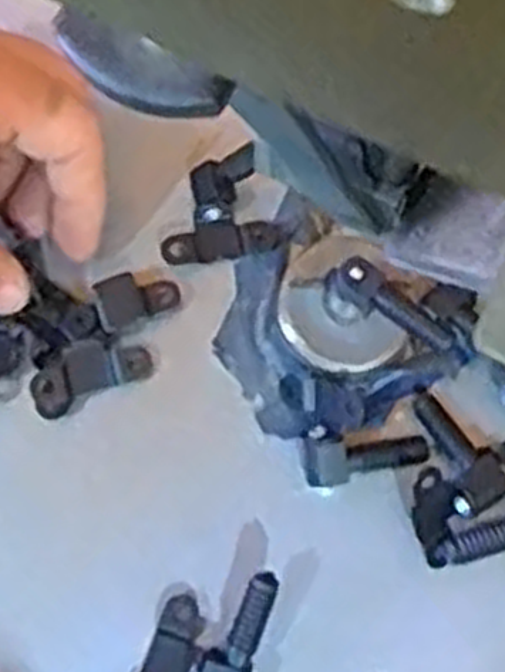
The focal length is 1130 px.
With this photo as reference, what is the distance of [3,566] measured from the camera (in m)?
0.335

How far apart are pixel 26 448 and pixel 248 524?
0.068 m

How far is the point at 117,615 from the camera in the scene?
12.96 inches

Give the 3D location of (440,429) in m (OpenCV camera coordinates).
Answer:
(0.055, 0.027, 0.329)

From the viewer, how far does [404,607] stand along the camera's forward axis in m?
0.326

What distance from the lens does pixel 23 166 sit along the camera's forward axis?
343 millimetres

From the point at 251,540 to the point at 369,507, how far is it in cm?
3.5

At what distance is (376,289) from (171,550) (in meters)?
0.098

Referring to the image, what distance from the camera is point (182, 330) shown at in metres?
0.344

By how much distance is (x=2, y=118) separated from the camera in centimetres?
29.6

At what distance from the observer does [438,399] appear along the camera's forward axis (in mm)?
336

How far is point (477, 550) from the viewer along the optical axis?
1.042ft

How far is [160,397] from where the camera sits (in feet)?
1.120

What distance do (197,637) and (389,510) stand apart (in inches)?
2.50

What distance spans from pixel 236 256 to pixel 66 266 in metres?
0.052

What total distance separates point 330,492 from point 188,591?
0.048m

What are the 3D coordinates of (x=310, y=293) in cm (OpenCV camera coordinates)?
(1.7, -1.2, 32.6)

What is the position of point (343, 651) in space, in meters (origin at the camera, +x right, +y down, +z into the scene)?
(0.026, 0.087, 0.324)
